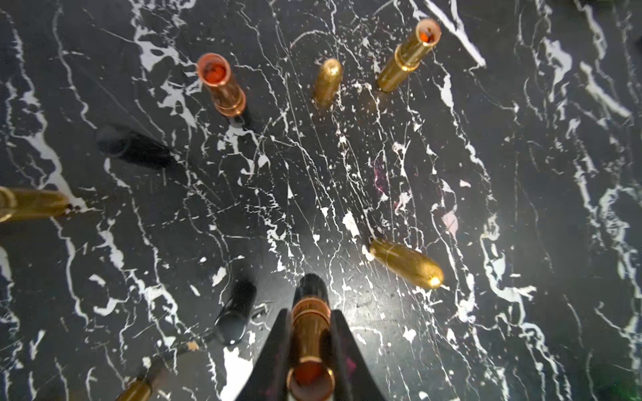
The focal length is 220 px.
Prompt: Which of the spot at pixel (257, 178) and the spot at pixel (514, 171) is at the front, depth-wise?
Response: The spot at pixel (257, 178).

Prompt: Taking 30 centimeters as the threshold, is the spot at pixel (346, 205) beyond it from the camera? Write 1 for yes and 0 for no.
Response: 0

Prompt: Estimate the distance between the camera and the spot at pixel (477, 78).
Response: 20.5 centimeters.

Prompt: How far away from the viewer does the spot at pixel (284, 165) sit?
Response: 18.2 centimeters.

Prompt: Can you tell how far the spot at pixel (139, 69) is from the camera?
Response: 16.9 centimeters.

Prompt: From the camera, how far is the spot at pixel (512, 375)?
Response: 20.6 centimeters.

